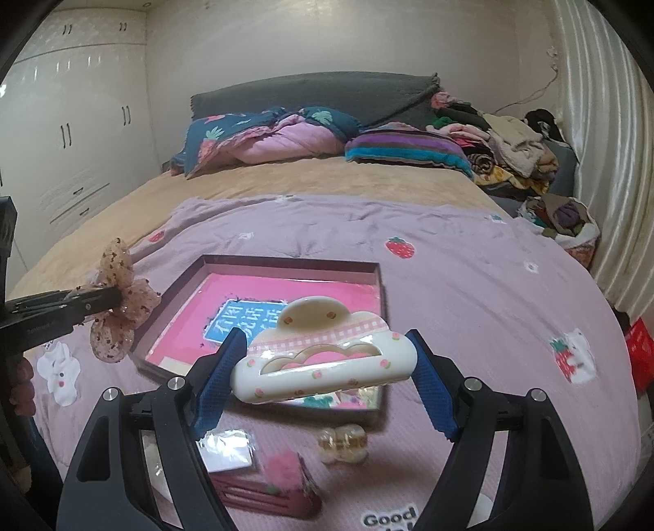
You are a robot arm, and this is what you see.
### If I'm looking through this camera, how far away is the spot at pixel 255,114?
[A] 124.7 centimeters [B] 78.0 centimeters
[A] 124.7 centimeters

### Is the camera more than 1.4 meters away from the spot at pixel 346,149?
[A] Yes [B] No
[B] No

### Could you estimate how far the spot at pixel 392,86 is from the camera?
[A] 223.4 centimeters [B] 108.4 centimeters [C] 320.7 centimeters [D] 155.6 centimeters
[D] 155.6 centimeters

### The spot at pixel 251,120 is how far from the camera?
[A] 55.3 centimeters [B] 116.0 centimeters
[B] 116.0 centimeters

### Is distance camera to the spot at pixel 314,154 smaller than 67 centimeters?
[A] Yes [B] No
[B] No

